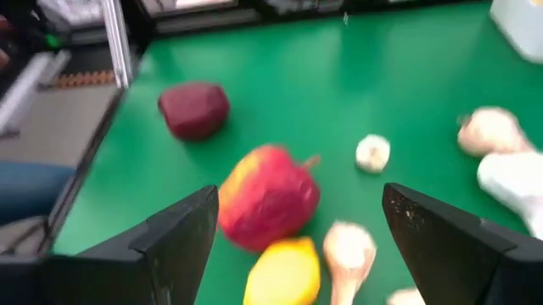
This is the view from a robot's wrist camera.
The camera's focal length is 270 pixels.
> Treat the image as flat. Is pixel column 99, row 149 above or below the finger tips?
above
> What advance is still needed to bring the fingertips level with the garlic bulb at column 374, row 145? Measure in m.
0.154 m
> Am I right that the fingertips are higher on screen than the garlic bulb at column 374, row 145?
no
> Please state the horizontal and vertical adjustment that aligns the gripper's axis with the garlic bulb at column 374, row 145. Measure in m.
right 0.091 m and down 0.032 m
